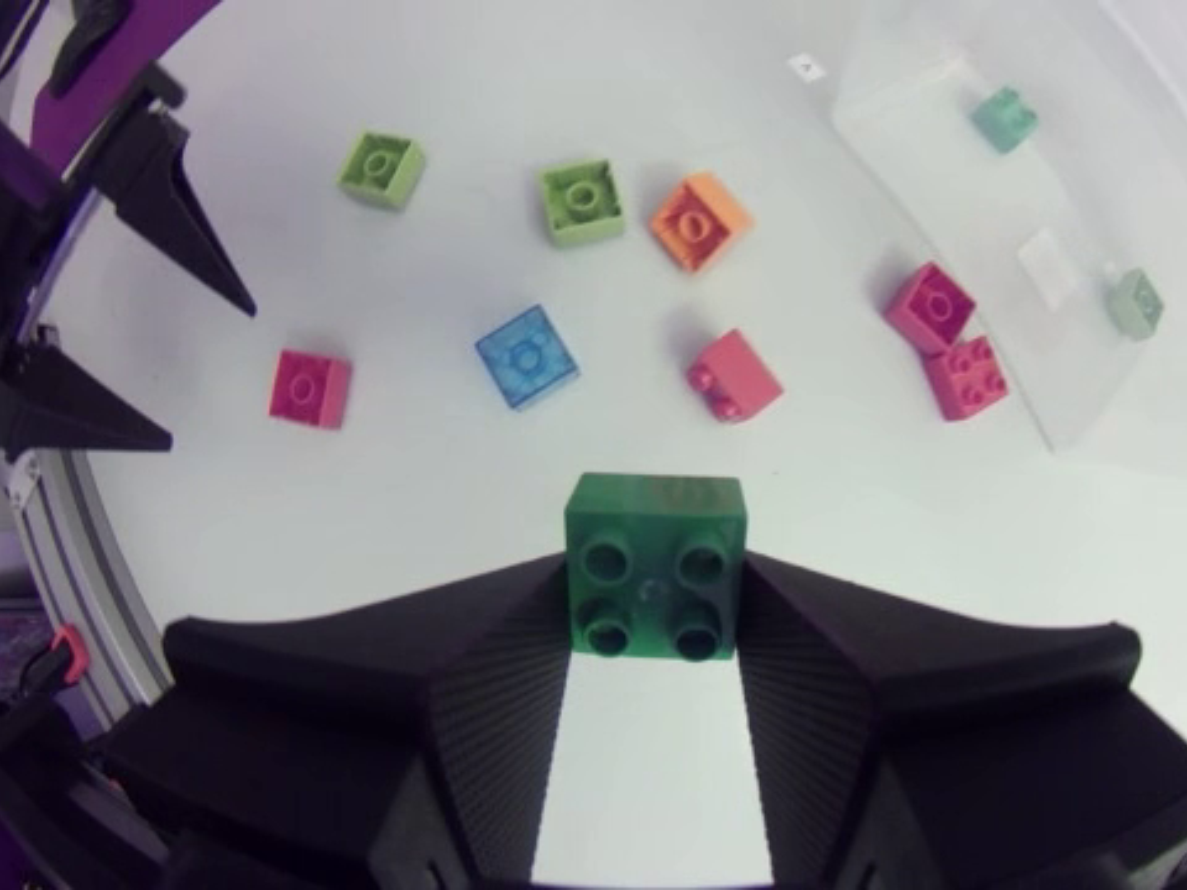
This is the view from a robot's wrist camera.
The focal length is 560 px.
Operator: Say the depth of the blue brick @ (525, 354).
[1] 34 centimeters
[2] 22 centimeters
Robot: 2
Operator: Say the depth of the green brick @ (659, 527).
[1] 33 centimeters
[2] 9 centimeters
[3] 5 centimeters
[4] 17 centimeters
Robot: 2
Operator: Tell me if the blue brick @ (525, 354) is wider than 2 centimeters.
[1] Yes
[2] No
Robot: 1
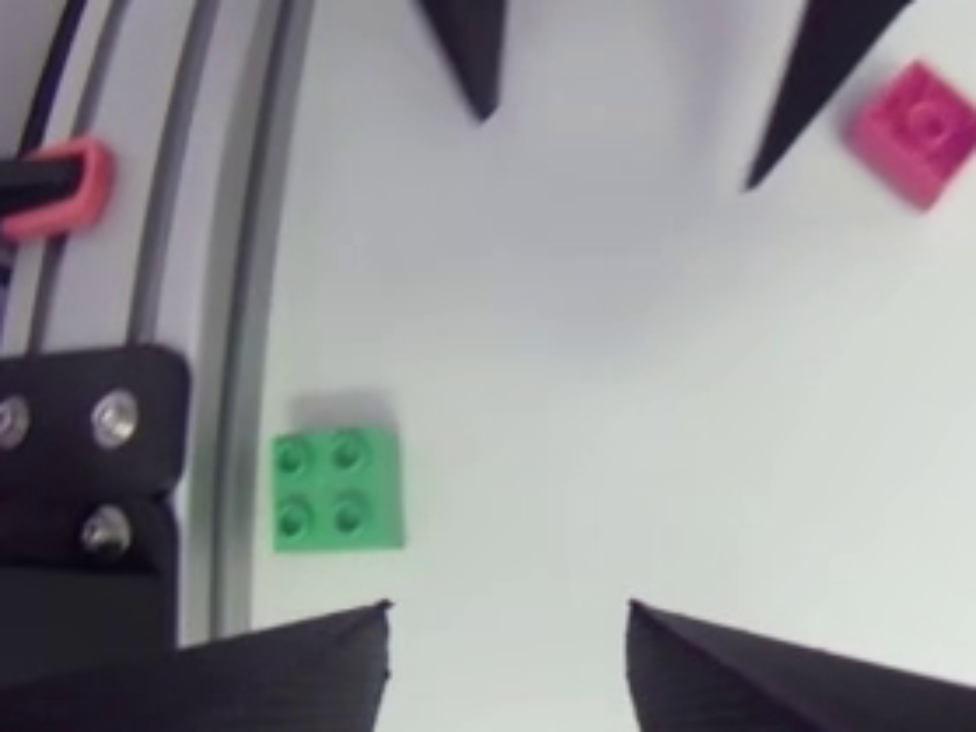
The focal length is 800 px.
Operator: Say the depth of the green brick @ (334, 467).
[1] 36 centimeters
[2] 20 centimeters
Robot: 2
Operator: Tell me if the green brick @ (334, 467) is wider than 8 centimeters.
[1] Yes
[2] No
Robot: 2
